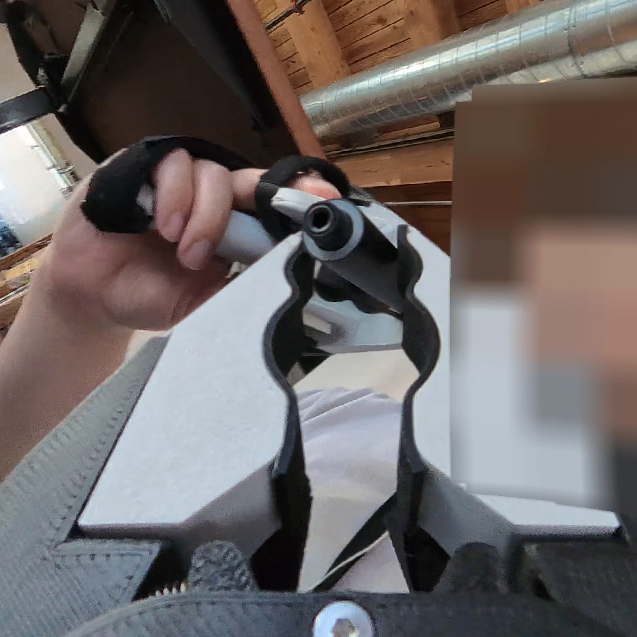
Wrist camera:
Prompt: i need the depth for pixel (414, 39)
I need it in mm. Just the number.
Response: 2879

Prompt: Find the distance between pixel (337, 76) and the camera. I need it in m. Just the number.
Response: 3.848

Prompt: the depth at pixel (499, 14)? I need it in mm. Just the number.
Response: 2661

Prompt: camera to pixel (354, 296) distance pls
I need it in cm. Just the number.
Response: 22.1

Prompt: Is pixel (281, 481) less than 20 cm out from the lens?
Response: yes

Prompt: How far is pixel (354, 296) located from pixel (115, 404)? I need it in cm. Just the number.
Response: 14.6

